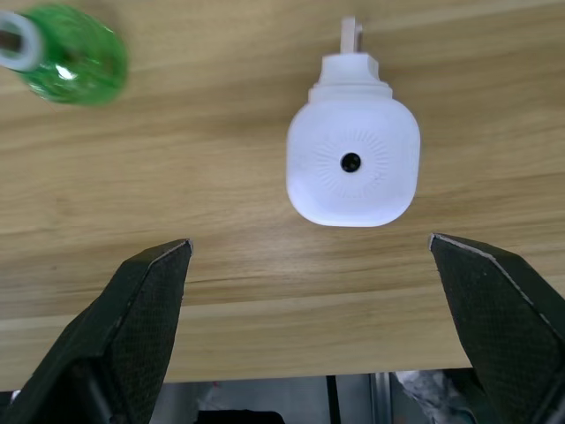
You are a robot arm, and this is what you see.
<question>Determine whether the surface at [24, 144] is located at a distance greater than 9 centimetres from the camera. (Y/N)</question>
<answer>Y</answer>
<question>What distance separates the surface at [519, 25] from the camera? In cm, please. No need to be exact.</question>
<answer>About 14 centimetres</answer>
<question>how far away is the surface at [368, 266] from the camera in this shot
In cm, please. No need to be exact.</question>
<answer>About 18 centimetres</answer>
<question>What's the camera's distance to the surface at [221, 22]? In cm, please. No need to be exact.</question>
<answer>About 16 centimetres</answer>
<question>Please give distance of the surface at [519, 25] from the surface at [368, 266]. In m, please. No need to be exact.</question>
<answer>About 0.13 metres</answer>
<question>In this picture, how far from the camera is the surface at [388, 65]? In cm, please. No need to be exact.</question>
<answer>About 15 centimetres</answer>
